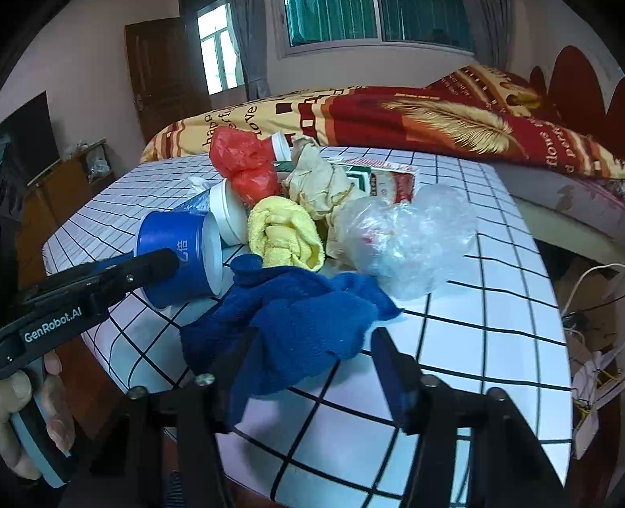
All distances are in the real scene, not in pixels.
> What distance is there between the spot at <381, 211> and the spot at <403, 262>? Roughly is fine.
Around 4 cm
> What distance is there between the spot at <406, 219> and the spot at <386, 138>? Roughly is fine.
Around 40 cm
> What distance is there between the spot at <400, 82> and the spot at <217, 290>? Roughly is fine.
Around 199 cm
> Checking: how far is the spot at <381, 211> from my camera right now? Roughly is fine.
Around 15 cm
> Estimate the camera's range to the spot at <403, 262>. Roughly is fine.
Around 15 cm
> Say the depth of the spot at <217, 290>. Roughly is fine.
Around 18 cm
